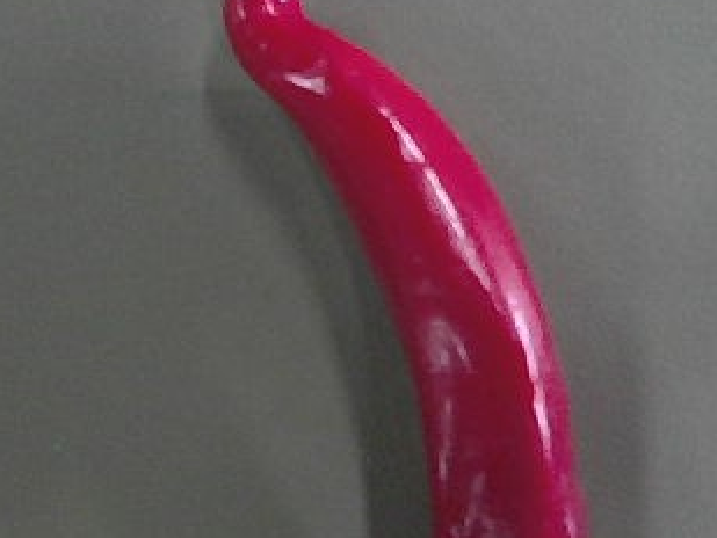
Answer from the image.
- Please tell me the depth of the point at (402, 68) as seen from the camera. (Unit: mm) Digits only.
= 170
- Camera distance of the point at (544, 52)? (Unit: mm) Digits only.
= 168
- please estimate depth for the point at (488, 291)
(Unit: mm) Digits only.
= 150
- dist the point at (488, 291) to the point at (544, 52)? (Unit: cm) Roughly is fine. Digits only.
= 4
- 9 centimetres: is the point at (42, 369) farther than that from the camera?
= yes
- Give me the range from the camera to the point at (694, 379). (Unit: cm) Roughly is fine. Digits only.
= 17
